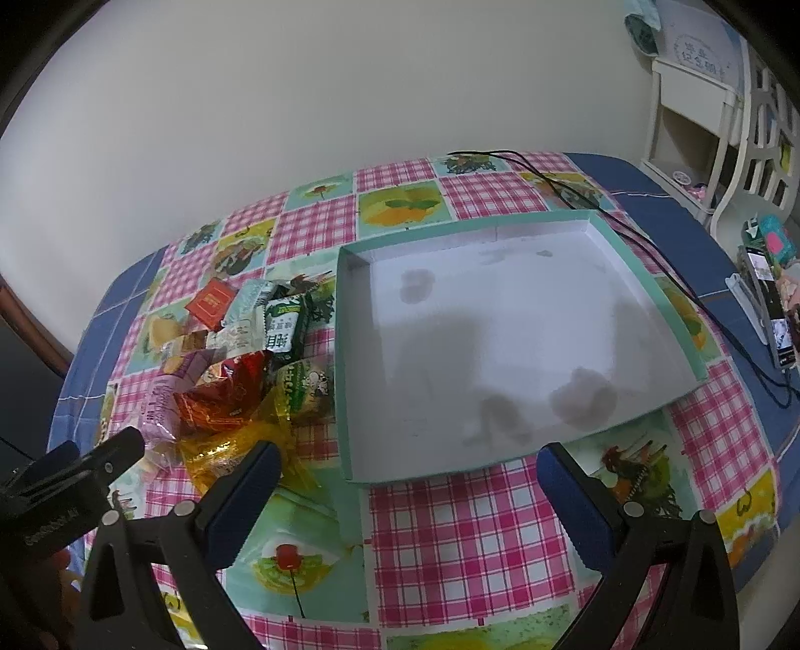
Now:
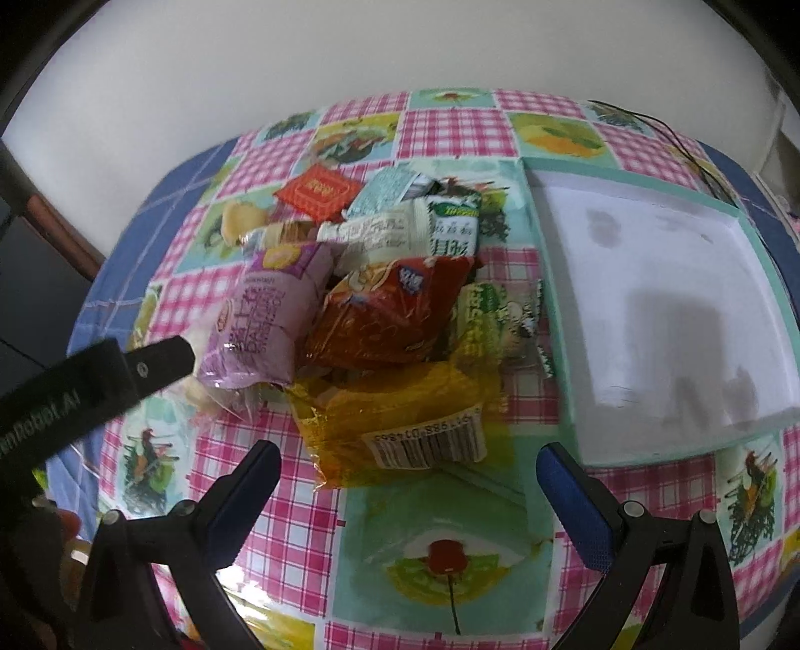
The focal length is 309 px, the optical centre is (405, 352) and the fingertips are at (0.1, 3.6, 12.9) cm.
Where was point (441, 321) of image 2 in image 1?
[256, 395]
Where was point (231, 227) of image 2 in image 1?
[155, 338]
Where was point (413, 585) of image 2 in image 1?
[269, 578]
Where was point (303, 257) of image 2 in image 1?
[184, 364]
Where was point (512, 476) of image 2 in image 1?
[326, 497]
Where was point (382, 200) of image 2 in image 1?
[242, 310]
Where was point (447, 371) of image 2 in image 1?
[254, 429]
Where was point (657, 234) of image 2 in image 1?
[477, 271]
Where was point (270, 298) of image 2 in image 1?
[165, 392]
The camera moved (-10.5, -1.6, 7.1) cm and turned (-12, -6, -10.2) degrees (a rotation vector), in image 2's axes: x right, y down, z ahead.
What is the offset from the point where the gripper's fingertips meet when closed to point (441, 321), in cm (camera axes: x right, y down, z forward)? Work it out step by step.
Match in image 1: (256, 395)
Lens distortion: too large to triangulate
Estimated depth ≈ 14.0 cm
Right of the camera = (x − centre x) × depth ÷ focal length = (441 − 405) × 14.0 ÷ 309 = 1.6 cm
Down from the camera = (y − centre y) × depth ÷ focal length = (321 − 352) × 14.0 ÷ 309 = -1.4 cm
From the fingertips = (right, down, depth) − fingertips = (1.6, -1.4, 14.0) − (0.1, 3.6, 12.9) = (1.5, -5.0, 1.1) cm
Would the fingertips close on that exact spot? no
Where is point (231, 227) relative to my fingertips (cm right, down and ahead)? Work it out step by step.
Match in image 1: (155, 338)
Lens distortion: too large to triangulate
Estimated depth ≈ 23.2 cm
Right of the camera ≈ -15.9 cm
Down from the camera ≈ -11.4 cm
From the fingertips = (right, down, depth) − fingertips = (-15.9, -11.4, 23.2) − (0.1, 3.6, 12.9) = (-16.0, -15.0, 10.3) cm
Would the fingertips close on that exact spot? no
